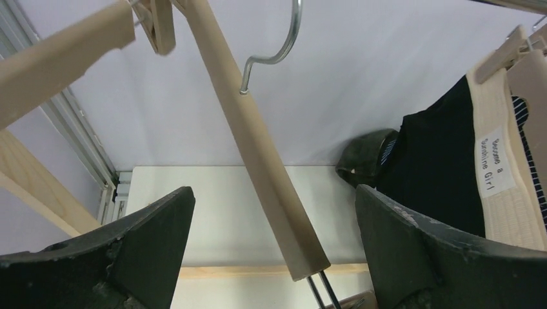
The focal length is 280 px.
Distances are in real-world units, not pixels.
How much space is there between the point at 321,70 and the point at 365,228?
1.234 ft

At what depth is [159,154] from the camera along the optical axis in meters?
0.597

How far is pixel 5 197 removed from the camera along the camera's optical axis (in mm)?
341

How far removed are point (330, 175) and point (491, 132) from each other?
1.589ft

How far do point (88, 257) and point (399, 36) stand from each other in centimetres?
47.5

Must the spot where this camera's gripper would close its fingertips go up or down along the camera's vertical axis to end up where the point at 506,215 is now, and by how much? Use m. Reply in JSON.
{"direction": "down", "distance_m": 0.028}

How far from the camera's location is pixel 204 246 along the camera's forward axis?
1.839 feet

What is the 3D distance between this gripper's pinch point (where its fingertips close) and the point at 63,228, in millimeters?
223

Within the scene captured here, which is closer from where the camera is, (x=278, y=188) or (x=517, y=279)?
(x=517, y=279)

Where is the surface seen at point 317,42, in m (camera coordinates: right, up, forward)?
(0.059, 0.170, 0.416)

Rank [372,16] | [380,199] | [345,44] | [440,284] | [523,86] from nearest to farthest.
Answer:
[440,284]
[380,199]
[523,86]
[372,16]
[345,44]

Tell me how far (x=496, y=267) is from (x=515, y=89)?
0.806 ft

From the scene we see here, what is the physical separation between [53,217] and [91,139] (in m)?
0.332

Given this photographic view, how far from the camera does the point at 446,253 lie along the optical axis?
0.225 ft

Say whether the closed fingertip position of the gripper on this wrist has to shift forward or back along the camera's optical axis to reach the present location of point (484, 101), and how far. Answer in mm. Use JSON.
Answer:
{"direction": "forward", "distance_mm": 98}

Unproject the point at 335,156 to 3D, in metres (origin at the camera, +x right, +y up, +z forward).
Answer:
(0.144, -0.003, 0.697)

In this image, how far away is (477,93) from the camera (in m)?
0.256

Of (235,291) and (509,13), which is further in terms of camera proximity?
(235,291)

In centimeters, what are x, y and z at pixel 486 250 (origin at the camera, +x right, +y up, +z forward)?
(4.8, -2.2, 6.4)

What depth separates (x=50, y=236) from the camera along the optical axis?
0.432m

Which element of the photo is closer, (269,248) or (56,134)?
(56,134)

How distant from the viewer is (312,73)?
0.465 metres

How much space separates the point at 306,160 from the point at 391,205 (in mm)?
586

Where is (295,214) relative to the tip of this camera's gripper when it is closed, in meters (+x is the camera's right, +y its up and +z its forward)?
(0.011, -0.012, -0.006)

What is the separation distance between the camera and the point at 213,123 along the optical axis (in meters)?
0.537

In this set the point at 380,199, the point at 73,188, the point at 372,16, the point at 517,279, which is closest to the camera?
the point at 517,279

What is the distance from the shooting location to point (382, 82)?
1.654ft
